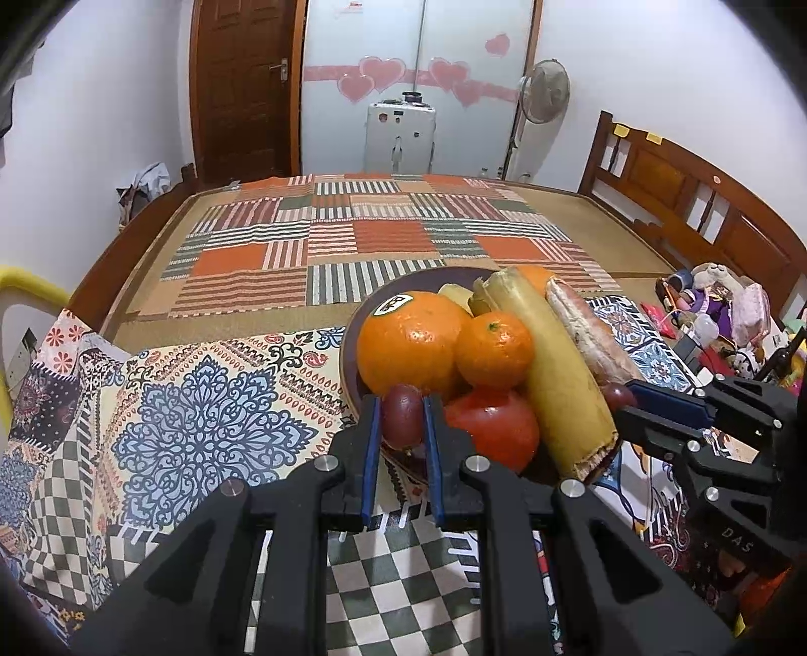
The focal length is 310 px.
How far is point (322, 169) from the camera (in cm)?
177.5
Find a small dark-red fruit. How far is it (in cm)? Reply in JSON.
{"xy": [402, 417], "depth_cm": 11.2}
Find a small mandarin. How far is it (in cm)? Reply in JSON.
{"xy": [495, 348], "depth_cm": 11.5}
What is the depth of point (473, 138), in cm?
181.9
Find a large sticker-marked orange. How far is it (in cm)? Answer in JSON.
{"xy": [411, 341], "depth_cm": 14.0}
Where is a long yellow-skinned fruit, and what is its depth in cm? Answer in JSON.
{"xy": [549, 374], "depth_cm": 12.6}
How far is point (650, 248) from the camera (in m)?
1.024
